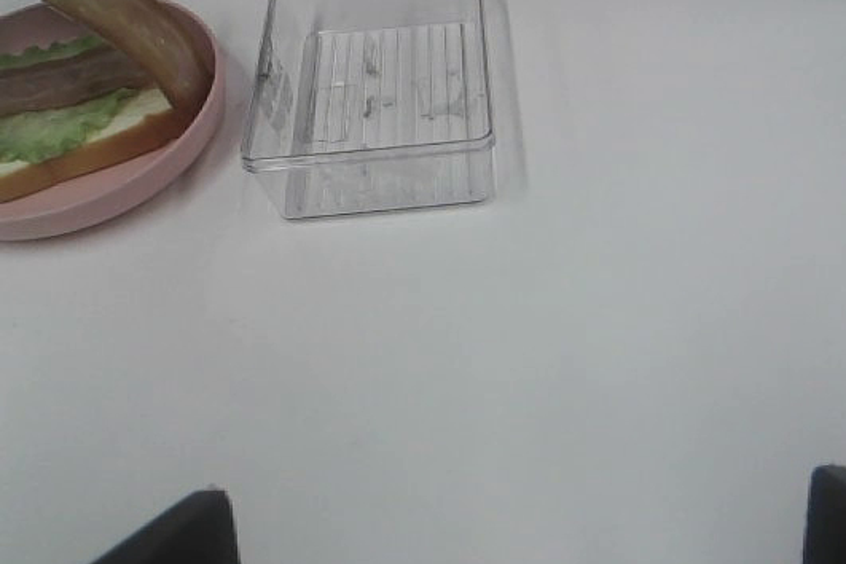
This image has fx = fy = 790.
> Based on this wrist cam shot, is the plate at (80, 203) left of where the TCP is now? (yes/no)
yes
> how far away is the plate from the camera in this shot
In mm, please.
about 429 mm
